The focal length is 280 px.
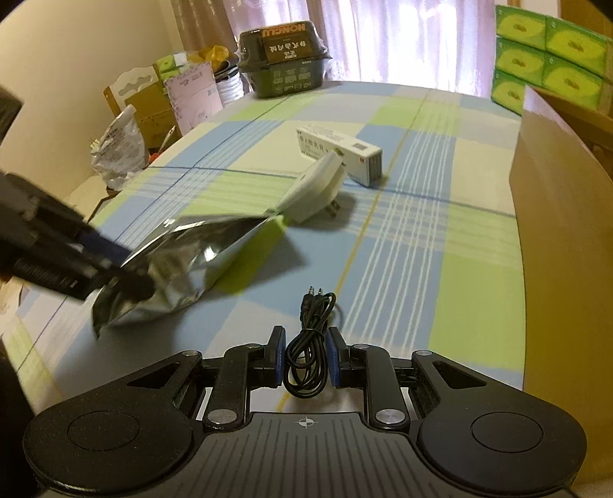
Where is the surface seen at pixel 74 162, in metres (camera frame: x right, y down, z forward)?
(-1.314, -0.583, 1.154)

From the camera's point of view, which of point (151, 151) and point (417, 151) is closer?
point (417, 151)

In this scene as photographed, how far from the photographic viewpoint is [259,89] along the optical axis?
1.838 feet

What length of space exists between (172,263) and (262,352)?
0.124 meters

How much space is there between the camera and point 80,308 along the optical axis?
9.40 inches

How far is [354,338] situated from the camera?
18.8 centimetres

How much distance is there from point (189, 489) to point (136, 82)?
1663 mm

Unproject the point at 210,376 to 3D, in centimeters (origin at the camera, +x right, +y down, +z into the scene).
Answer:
(-3.0, 3.5, 8.1)

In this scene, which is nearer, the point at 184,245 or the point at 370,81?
the point at 184,245

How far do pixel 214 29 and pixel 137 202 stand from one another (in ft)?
5.382

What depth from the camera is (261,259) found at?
24.9cm

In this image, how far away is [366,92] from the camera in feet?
1.739

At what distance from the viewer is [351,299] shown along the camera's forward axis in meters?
0.209

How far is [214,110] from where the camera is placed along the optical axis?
1.244 meters

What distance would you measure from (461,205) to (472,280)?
9.8 centimetres

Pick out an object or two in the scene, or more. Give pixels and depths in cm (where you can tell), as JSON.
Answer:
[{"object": "white plug adapter", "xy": [318, 188], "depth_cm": 23.7}, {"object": "coiled black audio cable", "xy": [308, 337]}, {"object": "dark green tub", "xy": [284, 65], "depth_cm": 50.7}, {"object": "brown cardboard box", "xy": [563, 249]}, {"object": "long white medicine box", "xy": [339, 151]}]

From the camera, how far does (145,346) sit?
20.3cm

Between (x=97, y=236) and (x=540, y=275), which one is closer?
(x=540, y=275)
